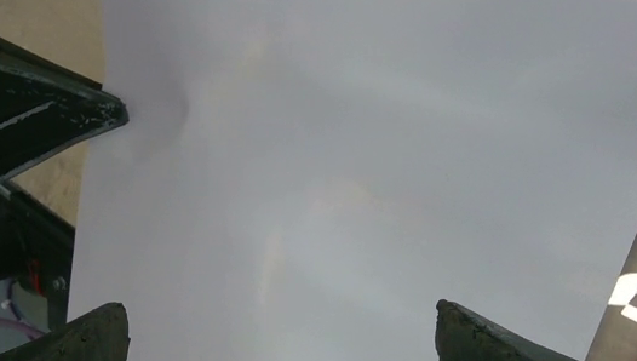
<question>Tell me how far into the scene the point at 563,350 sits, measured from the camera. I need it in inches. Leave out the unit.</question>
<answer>10</answer>
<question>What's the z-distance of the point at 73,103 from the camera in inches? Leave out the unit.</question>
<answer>10</answer>
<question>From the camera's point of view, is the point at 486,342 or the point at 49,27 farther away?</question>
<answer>point at 49,27</answer>
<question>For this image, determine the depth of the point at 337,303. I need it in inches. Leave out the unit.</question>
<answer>13</answer>
